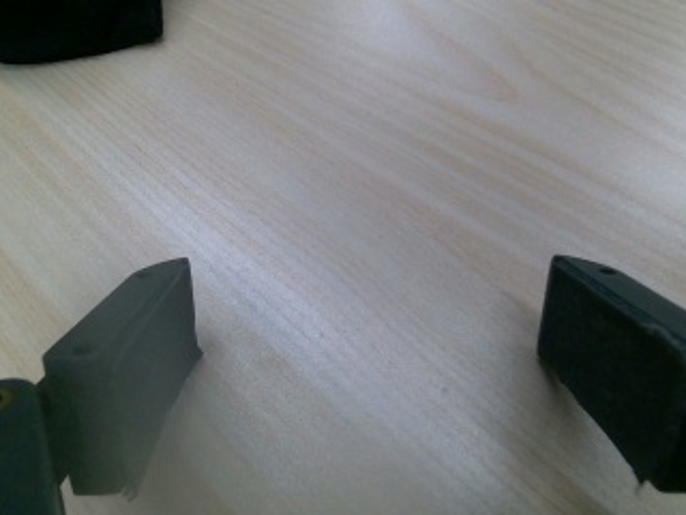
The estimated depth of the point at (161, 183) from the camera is 4.9 inches.
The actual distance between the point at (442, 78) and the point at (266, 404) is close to 4.4 inches.
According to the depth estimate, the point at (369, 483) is 3.6 inches from the camera.
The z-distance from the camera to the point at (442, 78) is 5.8 inches.
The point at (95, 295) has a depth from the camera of 4.3 inches.
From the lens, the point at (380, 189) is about 4.9 inches away.
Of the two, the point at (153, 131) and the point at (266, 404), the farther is the point at (153, 131).
